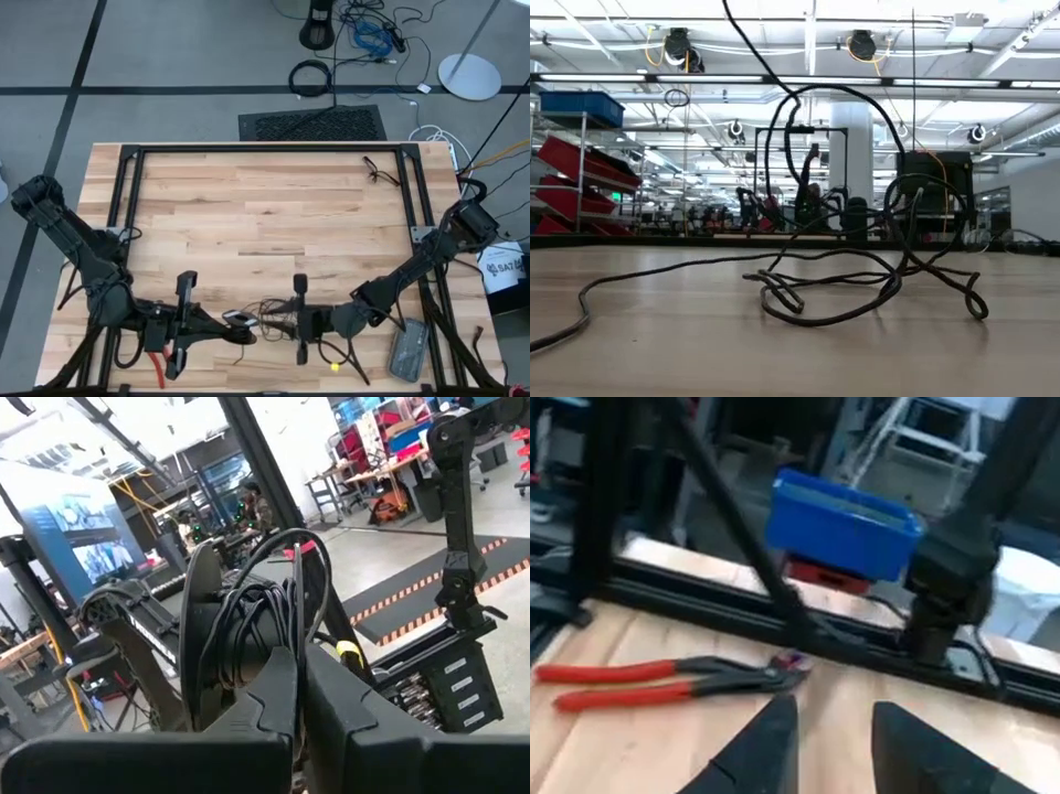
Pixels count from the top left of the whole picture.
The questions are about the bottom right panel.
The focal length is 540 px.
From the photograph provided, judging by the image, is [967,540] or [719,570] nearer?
[967,540]

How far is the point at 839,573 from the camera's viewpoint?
2.08m

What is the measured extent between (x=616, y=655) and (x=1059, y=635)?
3.12 meters

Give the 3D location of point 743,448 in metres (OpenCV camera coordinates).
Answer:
(-0.314, -0.880, 3.312)

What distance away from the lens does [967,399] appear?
4.51 m

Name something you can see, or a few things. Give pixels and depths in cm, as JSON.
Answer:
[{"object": "pliers", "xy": [668, 668], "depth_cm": 45.4}]

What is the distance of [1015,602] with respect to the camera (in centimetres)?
165.9

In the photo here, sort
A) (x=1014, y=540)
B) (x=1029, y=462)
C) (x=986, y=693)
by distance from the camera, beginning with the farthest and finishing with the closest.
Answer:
(x=1014, y=540) → (x=986, y=693) → (x=1029, y=462)

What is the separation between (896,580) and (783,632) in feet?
4.97

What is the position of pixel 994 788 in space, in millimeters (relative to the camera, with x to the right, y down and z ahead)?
(26, 25, 68)

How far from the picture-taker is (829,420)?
3077 mm

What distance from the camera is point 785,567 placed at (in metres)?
2.13

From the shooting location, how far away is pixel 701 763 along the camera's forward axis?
37.9 centimetres

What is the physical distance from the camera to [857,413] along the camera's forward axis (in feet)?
7.54

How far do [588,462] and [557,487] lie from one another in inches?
82.94

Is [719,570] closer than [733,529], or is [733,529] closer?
[733,529]

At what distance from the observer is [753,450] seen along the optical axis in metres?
3.28

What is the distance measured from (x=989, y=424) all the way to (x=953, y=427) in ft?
1.05
